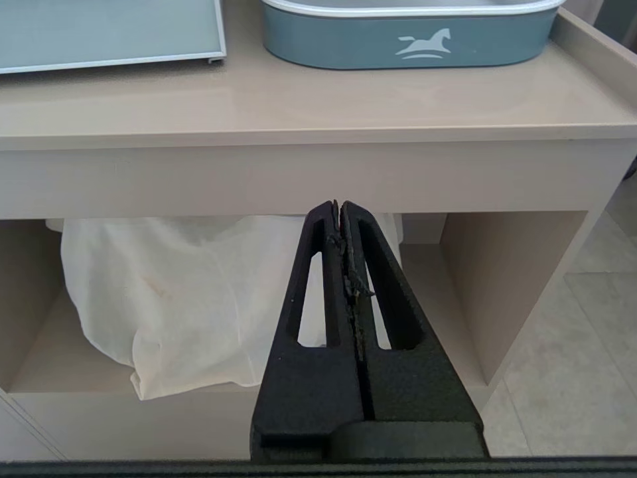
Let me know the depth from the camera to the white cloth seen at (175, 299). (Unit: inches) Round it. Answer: Roughly 26 inches.
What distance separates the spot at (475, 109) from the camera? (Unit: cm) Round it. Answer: Maybe 39 centimeters.
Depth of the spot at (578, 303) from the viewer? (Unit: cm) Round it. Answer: Close to 135 centimeters.
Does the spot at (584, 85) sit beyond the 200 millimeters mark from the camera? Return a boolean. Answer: True
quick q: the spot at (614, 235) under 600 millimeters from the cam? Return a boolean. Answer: False
